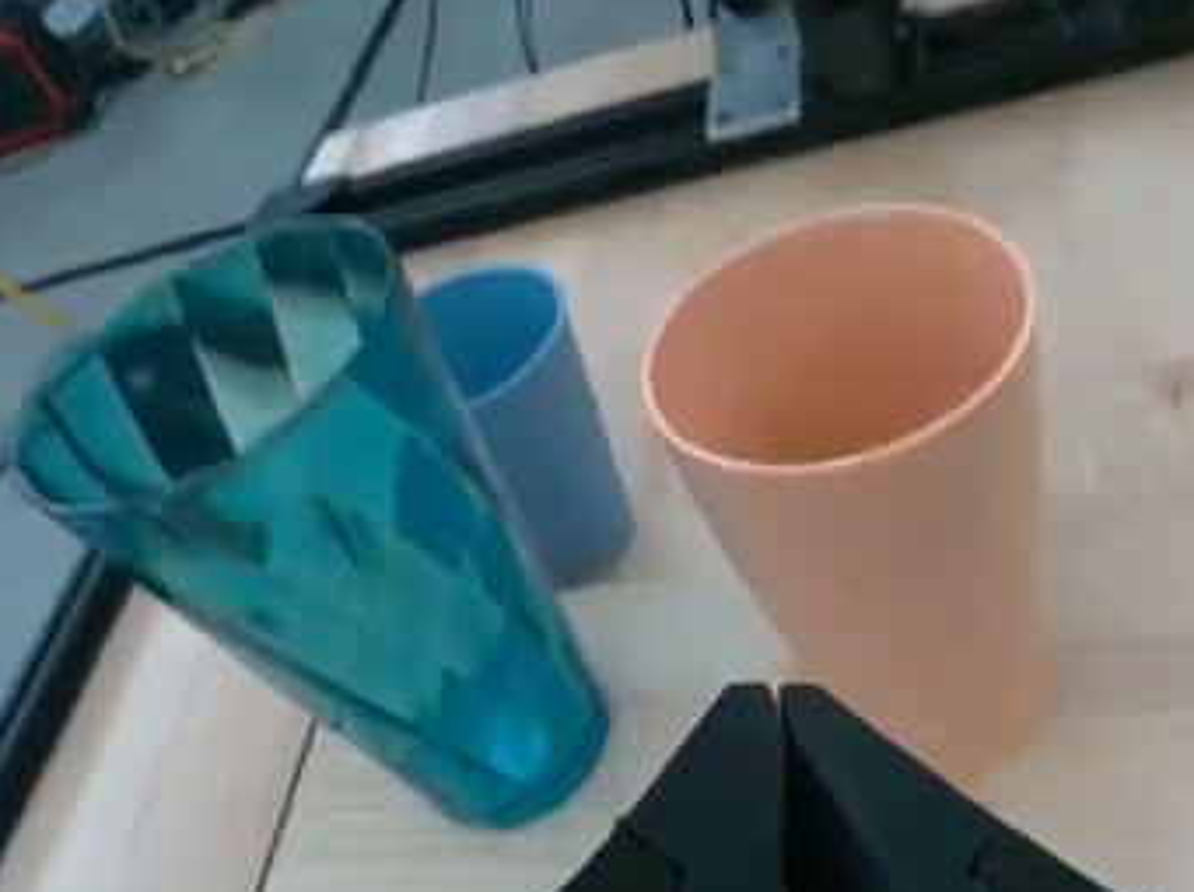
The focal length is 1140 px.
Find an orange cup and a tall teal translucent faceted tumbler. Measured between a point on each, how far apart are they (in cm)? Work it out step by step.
Orange cup: pixel (842, 365), depth ≈ 25.7 cm
Tall teal translucent faceted tumbler: pixel (271, 383), depth ≈ 28.2 cm
Gap in the image plane ≈ 13.8 cm
Depth gap = 28.2 - 25.7 = 2.5 cm
Distance = √(gap in the image plane² + depth gap²) = √(13.8² + 2.5²) = 14.0 cm
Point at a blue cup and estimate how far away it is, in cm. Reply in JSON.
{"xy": [498, 320], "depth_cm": 41.0}
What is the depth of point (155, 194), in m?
3.192
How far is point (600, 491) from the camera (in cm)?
41.1
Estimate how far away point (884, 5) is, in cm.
55.4
